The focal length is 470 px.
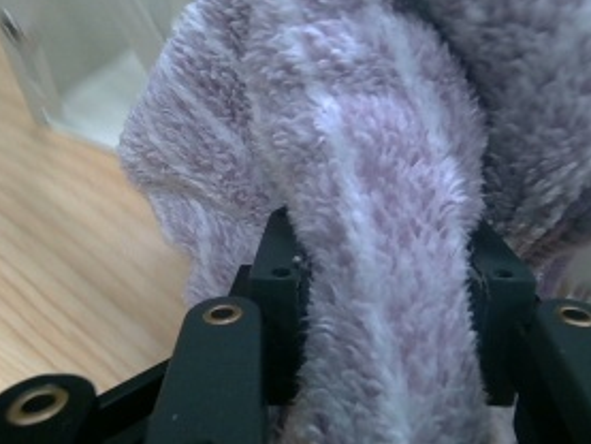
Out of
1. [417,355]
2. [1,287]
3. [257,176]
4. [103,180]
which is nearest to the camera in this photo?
[417,355]

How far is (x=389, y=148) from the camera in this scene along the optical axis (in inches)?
3.06

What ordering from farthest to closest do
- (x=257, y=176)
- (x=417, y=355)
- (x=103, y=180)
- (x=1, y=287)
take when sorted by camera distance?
(x=103, y=180) > (x=1, y=287) > (x=257, y=176) > (x=417, y=355)

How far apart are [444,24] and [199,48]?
0.051 meters

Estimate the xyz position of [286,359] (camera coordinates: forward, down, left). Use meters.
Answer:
(0.076, 0.023, 0.001)

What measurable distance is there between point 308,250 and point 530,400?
4.1cm

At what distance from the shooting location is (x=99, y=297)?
0.528 feet

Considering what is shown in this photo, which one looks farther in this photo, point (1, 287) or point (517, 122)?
point (1, 287)

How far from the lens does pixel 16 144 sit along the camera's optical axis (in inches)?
8.02

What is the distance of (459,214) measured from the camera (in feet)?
0.261

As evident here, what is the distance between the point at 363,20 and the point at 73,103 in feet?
0.596

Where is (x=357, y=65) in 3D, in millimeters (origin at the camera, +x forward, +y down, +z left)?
(82, -28, -11)

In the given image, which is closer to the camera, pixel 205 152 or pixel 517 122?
pixel 517 122

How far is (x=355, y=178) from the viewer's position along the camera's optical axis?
0.249 ft

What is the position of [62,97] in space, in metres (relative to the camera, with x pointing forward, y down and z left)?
(0.225, -0.058, 0.108)

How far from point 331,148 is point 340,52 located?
0.019 m

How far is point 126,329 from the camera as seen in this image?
15.4cm

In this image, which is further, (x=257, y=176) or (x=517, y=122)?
(x=257, y=176)

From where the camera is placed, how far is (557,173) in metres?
0.080

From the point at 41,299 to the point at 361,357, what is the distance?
12.9 centimetres

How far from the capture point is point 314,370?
0.074 meters

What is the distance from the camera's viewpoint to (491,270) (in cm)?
7.4
